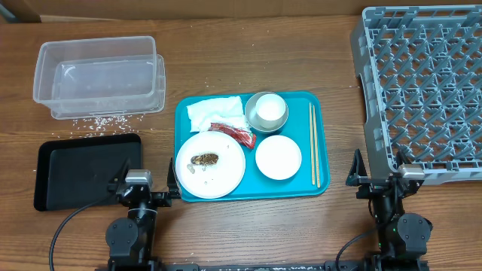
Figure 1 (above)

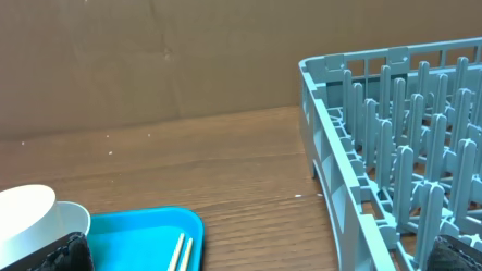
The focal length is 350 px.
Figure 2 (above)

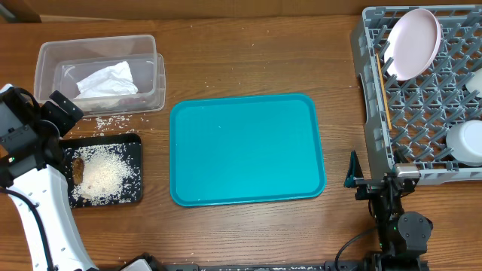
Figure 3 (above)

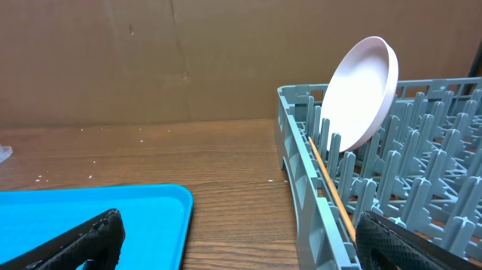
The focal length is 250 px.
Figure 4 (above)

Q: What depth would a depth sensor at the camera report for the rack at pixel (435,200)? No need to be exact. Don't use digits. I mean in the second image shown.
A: Twenty-three centimetres.
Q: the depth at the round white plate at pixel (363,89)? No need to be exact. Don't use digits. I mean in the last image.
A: Thirty-eight centimetres.
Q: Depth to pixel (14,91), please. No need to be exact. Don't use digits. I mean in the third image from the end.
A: Sixty-two centimetres.
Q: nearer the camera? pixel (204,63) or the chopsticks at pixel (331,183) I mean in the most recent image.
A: The chopsticks at pixel (331,183).
